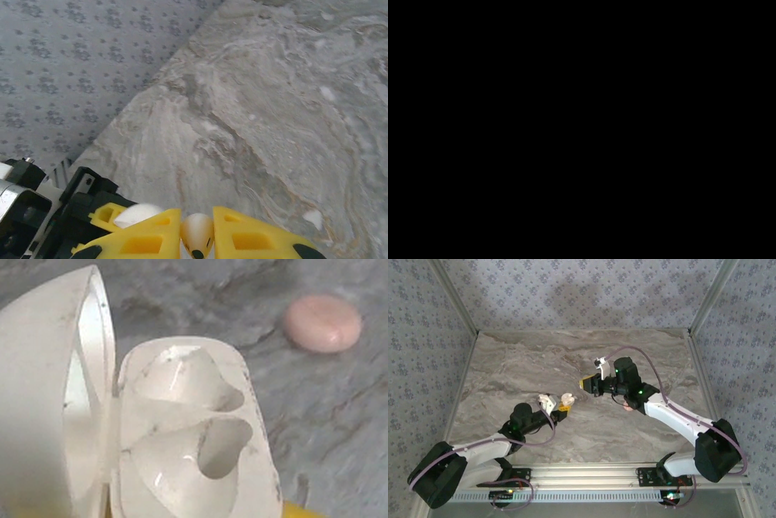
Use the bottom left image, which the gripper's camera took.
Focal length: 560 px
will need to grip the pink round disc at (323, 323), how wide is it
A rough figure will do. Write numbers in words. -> Five centimetres.
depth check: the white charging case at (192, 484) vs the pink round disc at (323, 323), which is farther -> The pink round disc.
